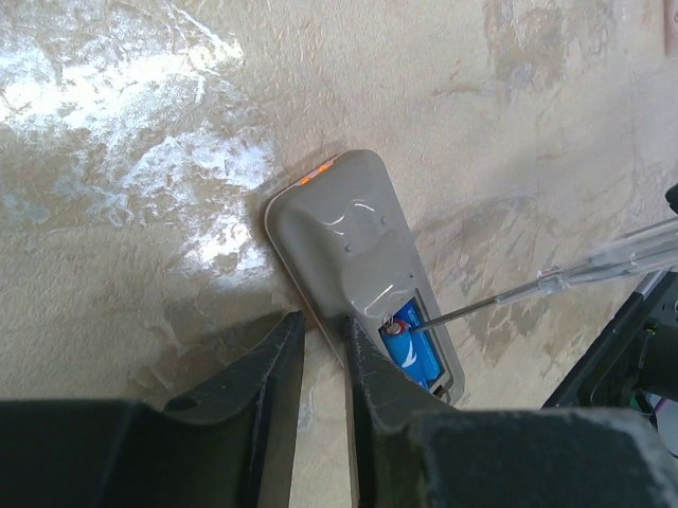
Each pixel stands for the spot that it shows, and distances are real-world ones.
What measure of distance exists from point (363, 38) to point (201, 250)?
9.8cm

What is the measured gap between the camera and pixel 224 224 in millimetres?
132

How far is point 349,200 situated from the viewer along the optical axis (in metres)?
0.137

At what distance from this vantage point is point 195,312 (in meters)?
0.132

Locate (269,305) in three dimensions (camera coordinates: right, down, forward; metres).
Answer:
(-0.027, 0.017, 0.148)

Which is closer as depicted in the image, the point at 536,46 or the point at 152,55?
the point at 152,55

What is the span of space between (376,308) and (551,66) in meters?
0.184

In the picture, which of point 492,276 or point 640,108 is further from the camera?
point 640,108

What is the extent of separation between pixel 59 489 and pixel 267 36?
0.133 metres

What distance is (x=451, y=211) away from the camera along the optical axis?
199 millimetres

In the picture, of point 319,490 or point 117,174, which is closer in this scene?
point 117,174

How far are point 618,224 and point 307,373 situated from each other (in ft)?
0.969

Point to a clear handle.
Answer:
[498, 300]

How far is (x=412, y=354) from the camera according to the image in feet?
0.544

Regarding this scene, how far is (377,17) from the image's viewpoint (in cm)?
15.5

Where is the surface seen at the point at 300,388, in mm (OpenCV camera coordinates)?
(-18, 52, 162)

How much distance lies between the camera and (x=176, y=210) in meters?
0.123

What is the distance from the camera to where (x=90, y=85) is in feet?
0.344
